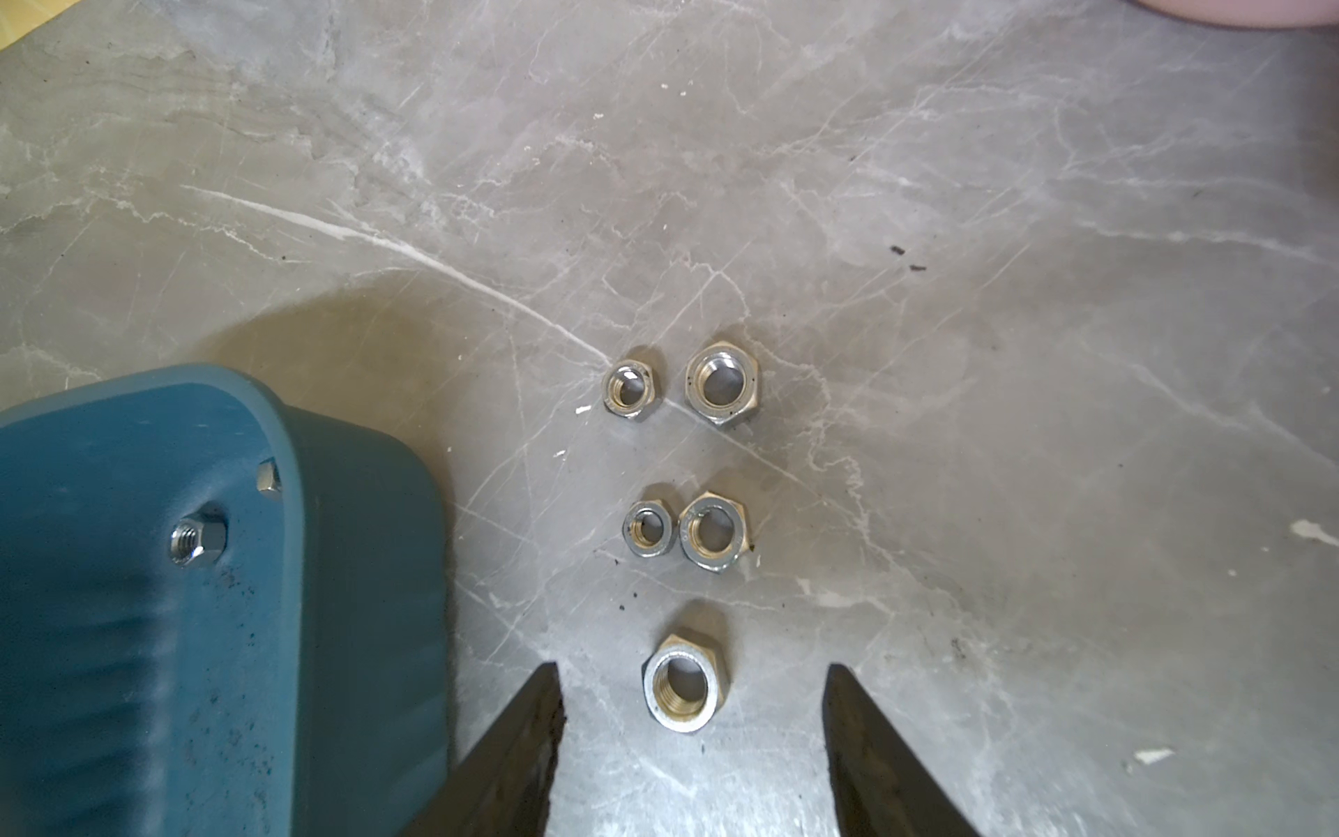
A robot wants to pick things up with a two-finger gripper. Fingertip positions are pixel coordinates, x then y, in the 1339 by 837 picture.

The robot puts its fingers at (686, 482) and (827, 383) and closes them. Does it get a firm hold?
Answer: No

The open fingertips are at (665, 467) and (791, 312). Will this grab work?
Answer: Yes

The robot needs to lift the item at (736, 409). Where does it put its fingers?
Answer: [[659, 437], [793, 336]]

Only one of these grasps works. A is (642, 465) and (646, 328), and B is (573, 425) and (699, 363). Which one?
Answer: A

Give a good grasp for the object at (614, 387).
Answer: [[604, 445], [665, 341]]

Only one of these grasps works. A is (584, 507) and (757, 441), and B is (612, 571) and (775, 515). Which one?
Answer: B

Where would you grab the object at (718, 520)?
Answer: [[623, 488], [767, 578]]

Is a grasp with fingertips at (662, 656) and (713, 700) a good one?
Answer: No

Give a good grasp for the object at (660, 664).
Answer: [[633, 621], [751, 732]]

